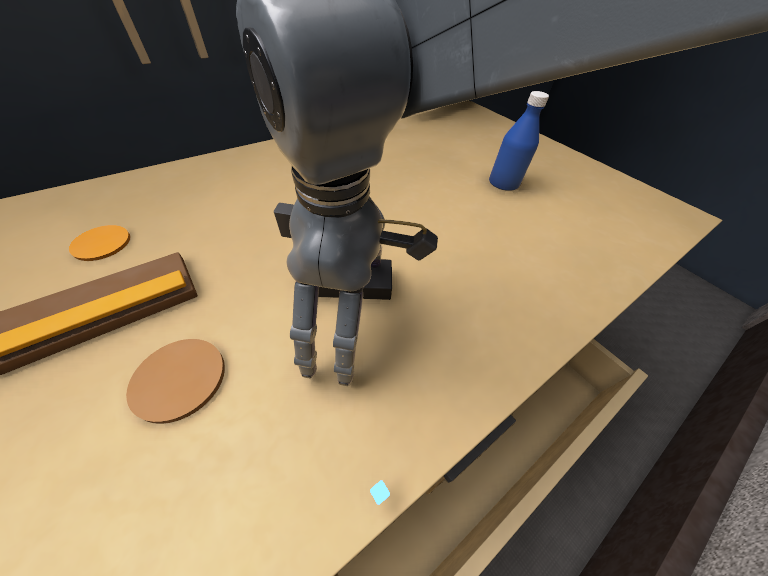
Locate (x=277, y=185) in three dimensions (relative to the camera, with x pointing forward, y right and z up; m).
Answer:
(0.620, -0.224, 0.215)

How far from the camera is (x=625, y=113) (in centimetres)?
172.5

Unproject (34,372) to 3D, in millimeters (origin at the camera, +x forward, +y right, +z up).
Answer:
(348, -411, -99)

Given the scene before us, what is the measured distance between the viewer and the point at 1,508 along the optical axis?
26.9cm

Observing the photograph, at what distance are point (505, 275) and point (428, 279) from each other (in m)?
0.132

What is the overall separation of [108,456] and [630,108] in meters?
2.505

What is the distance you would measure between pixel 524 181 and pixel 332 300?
546 millimetres

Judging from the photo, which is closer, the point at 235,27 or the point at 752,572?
the point at 752,572

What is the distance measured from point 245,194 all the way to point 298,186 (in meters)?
0.448

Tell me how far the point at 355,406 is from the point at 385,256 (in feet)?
0.830

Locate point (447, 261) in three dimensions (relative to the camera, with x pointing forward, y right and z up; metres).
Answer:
(0.506, 0.109, 0.045)

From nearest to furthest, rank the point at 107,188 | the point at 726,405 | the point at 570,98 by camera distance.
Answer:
1. the point at 107,188
2. the point at 726,405
3. the point at 570,98

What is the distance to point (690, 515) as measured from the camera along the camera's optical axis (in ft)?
2.534

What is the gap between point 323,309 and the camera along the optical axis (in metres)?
0.428

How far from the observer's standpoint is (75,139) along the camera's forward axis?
0.846m

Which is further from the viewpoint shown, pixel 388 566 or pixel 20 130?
pixel 20 130

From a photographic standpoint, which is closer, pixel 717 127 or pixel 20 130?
pixel 20 130

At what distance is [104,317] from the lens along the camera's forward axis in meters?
0.379

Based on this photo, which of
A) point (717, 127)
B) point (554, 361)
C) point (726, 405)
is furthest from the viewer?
point (717, 127)

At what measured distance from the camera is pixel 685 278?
1744 millimetres

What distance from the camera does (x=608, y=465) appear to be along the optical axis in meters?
1.088

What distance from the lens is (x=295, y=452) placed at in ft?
1.021

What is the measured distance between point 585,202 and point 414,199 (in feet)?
1.246
